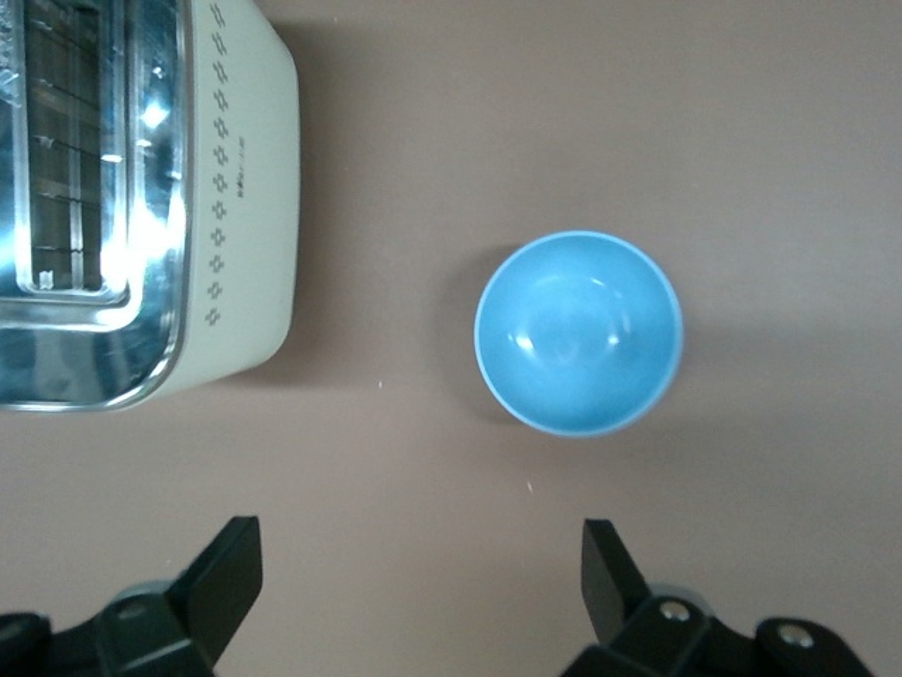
In this image, is the blue bowl narrower than 8 cm?
a: No
b: Yes
Answer:
a: No
Based on this photo, what's the distance between the toaster at (151,112) and the blue bowl at (578,334)?
a: 7.8 cm
b: 56.4 cm
c: 15.1 cm
d: 29.1 cm
Answer:
d: 29.1 cm
For the toaster and the blue bowl, whose distance to the camera is larger?
a: the toaster
b: the blue bowl
Answer:
b: the blue bowl
